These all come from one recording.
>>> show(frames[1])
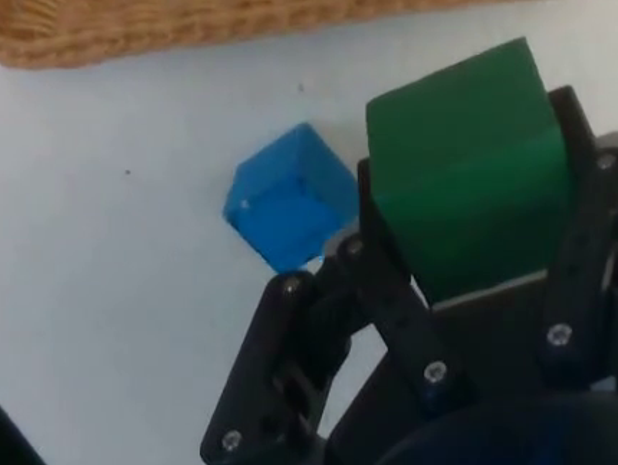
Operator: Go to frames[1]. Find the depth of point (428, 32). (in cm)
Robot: 43.3
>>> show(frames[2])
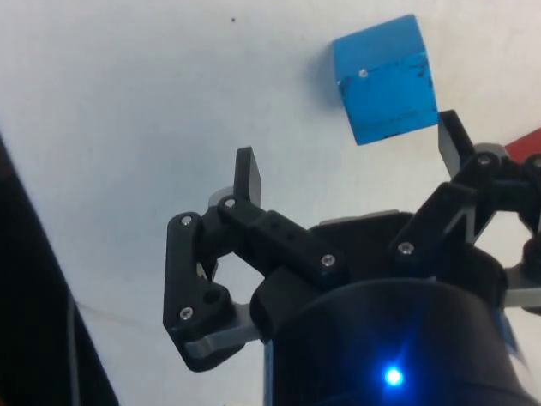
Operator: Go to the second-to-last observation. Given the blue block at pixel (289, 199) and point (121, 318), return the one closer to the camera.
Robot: blue block at pixel (289, 199)
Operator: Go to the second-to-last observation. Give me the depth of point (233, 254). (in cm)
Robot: 52.9
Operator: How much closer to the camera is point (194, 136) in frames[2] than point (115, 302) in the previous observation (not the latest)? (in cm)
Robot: 17.9
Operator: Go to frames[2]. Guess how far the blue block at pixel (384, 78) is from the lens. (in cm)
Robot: 29.0
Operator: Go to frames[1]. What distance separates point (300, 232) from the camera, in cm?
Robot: 45.3
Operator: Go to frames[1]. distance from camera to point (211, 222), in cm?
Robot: 51.7
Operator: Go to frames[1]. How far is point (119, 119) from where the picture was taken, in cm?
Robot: 48.3
